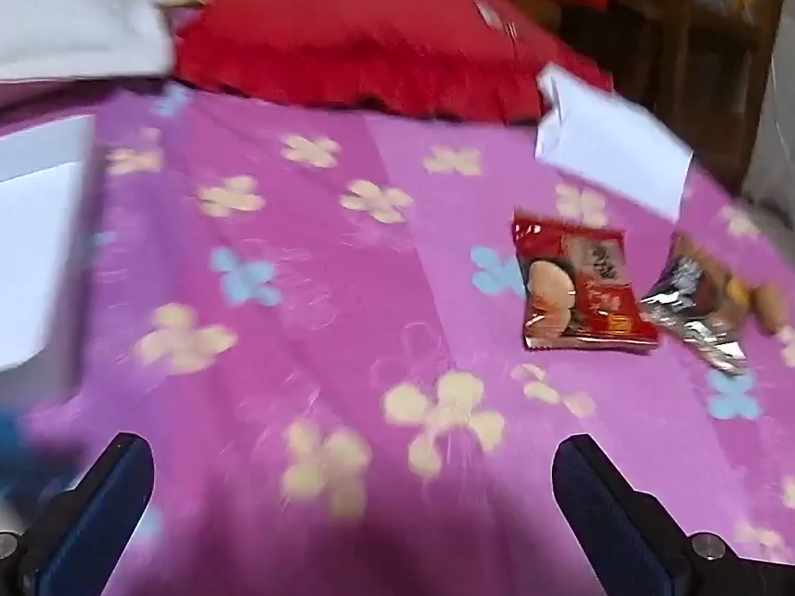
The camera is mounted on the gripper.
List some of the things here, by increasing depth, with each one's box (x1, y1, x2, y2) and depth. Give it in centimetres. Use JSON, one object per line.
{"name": "red snack packet", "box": [513, 213, 659, 352], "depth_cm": 21.9}
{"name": "white paper", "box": [536, 66, 692, 223], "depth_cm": 31.2}

